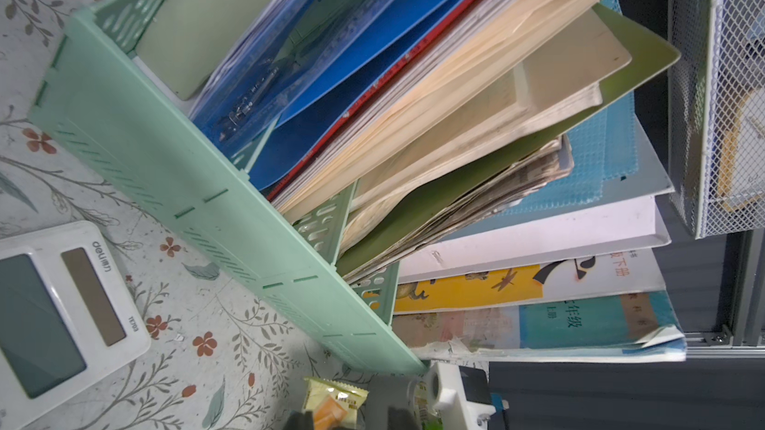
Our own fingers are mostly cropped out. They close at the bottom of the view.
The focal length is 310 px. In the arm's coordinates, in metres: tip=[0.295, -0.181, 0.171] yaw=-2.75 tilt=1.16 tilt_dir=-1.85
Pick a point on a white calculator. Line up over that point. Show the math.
White calculator: pixel (23, 318)
Going straight down, the gripper lands at: (125, 397)
Error right in the picture ~ -0.053 m
Error up in the picture ~ 0.036 m
Picture right, in the arm's axes = (cos(yaw), sin(yaw)) = (cos(-2.75), sin(-2.75)) = (-0.924, -0.382)
Picture up, in the arm's axes = (-sin(yaw), cos(yaw)) = (0.382, -0.924)
Move = error right * picture right + error up * picture up = -0.053 * (-0.924, -0.382) + 0.036 * (0.382, -0.924) = (0.063, -0.013) m
Target = tip + move = (0.295, -0.181) + (0.063, -0.013) = (0.358, -0.194) m
Length of the move = sqrt(0.063**2 + (-0.013)**2) = 0.064 m
Lined up to begin with (within 0.02 m)? 0.064 >= 0.02, so no
